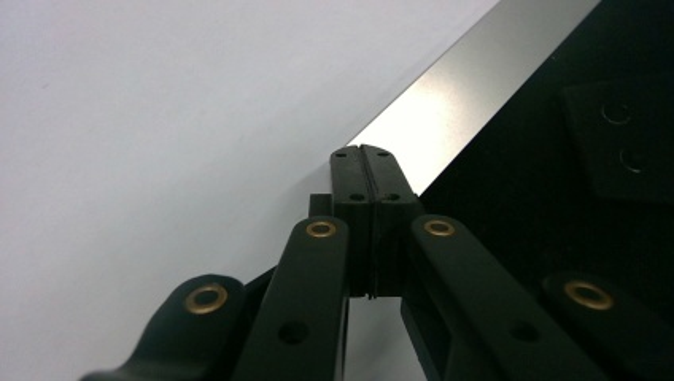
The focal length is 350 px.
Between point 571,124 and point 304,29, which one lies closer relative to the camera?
point 571,124

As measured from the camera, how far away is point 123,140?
0.413 feet

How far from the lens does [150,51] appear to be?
0.142 meters

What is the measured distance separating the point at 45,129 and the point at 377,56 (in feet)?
0.425

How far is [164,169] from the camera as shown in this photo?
0.396 ft

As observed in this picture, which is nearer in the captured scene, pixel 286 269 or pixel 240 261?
pixel 286 269

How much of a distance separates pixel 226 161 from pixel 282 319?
3.19 inches

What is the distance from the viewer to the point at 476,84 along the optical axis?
12.8cm

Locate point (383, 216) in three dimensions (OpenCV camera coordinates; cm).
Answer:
(1.1, 0.6, 8.1)

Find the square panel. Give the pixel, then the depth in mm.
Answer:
[619,142], 108 mm

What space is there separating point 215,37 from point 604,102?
5.80 inches

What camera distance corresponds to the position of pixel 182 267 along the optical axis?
10.7 centimetres

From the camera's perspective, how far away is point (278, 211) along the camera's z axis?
0.113 m

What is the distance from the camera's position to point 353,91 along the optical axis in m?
0.130

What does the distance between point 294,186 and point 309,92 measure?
39 millimetres

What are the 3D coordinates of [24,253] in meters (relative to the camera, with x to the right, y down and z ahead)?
(-0.101, 0.020, 0.110)

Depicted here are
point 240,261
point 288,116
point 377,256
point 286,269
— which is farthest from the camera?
point 288,116

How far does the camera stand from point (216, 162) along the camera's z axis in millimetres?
121
